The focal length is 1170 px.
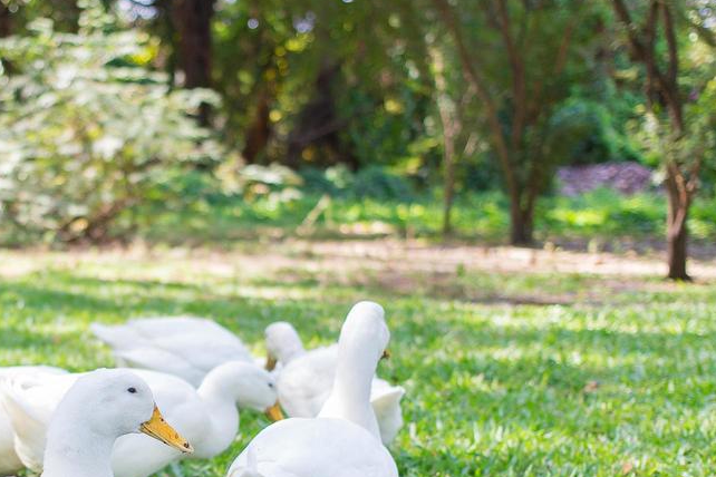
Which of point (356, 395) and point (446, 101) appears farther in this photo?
point (446, 101)

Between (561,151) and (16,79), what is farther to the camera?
(561,151)

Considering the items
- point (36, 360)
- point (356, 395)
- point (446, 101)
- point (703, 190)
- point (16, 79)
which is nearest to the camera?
point (356, 395)

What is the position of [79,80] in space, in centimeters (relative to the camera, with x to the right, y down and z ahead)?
(-302, -172, 1265)

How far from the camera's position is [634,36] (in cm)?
1138

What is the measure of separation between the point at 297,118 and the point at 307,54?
5.67ft

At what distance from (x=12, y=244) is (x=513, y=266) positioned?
5.63 metres

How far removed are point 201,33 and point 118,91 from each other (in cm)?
725

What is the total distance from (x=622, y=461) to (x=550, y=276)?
24.2ft

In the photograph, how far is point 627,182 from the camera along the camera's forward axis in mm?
24003

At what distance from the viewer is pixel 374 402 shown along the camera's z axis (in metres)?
4.25

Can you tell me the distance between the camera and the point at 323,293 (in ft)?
32.3

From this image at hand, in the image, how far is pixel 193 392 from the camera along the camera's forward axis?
158 inches

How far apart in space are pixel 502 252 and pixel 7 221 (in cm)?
586

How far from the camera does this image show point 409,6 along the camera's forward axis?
1533 cm

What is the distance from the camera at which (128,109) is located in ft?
41.2

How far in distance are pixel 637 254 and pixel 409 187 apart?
814cm

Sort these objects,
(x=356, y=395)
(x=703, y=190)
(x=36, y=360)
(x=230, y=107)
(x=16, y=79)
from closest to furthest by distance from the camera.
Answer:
(x=356, y=395) < (x=36, y=360) < (x=16, y=79) < (x=703, y=190) < (x=230, y=107)

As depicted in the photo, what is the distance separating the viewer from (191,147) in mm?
12899

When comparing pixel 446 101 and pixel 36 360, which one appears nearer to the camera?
pixel 36 360

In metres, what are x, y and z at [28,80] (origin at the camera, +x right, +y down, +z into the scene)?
(-3.74, -1.80, 13.16)

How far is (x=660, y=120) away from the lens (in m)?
11.5

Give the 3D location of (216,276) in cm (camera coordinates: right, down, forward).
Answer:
(-132, 36, 1087)
